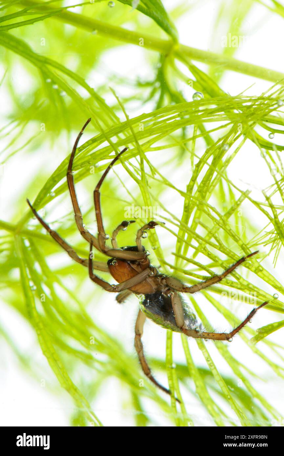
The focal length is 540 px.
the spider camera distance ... 5.7 cm.
